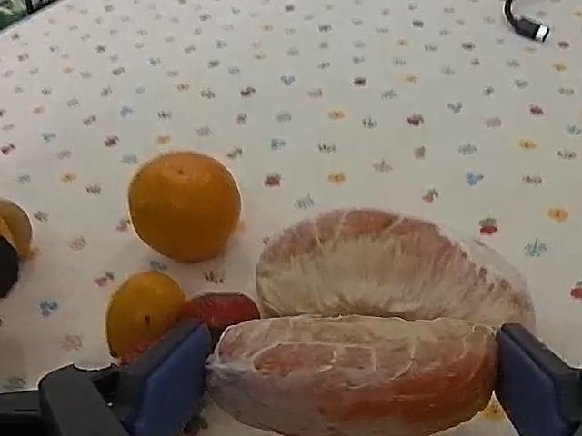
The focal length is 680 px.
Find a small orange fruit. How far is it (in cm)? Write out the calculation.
Position in the image: (185, 204)
Opposite edges: (129, 207), (240, 207)
Span in pixels = 240 - 129 = 111 px
True span: about 3.9 cm
Distance from the camera = focal length * true span / span in pixels = 680 * 3.9 / 111 = 23.9 cm
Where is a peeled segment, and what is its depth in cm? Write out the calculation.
Position in the image: (296, 376)
Opposite edges: (207, 373), (493, 382)
Span in pixels = sqrt((493 - 207)^2 + (382 - 373)^2) = 286 px
True span: about 5.2 cm
Distance from the camera = focal length * true span / span in pixels = 680 * 5.2 / 286 = 12.4 cm
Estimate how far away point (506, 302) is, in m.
0.19
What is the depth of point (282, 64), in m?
0.37
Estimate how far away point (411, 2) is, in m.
0.44
